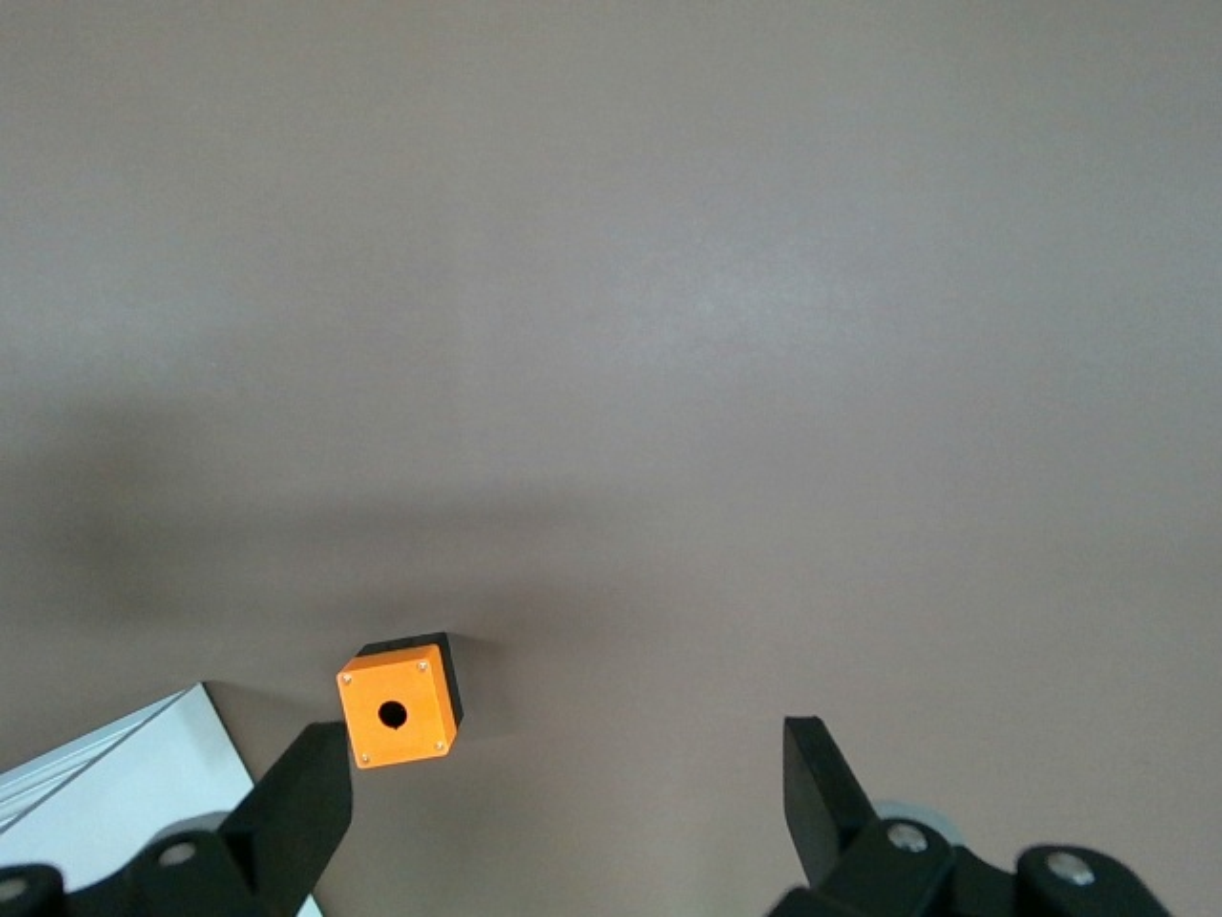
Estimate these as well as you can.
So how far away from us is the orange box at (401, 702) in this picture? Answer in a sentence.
The orange box at (401, 702) is at a depth of 554 millimetres.
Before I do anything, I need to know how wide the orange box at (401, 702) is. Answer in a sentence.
In reality, the orange box at (401, 702) is 85 millimetres wide.
